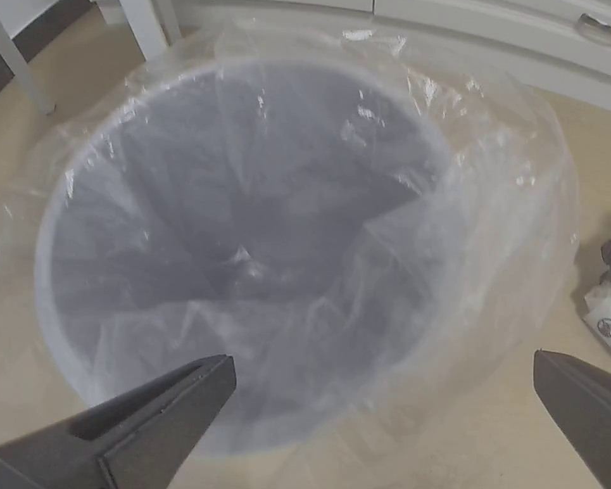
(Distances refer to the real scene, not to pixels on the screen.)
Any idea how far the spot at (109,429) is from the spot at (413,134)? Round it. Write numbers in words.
Seventeen centimetres.
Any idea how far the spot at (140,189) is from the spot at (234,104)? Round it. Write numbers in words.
Nine centimetres.
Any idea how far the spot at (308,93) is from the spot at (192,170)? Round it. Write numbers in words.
Ten centimetres.
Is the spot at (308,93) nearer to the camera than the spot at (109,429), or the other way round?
The spot at (109,429).
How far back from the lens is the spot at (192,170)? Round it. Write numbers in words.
Twenty-three centimetres.
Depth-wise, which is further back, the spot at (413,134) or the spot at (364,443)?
The spot at (364,443).
